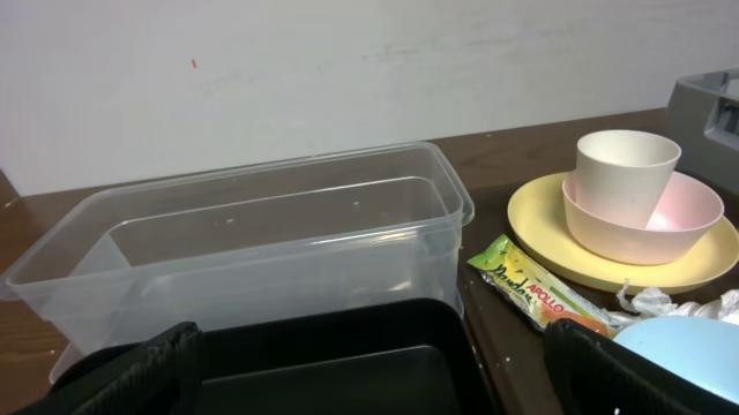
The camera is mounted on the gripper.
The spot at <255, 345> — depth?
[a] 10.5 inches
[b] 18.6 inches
a
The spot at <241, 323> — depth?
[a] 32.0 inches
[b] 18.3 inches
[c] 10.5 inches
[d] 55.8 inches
c
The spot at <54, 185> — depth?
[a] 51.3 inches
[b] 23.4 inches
b
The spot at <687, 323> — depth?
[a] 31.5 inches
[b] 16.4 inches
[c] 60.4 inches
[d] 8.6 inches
d
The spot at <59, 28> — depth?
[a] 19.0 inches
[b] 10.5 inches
a
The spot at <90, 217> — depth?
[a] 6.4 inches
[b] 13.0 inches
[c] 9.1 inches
b
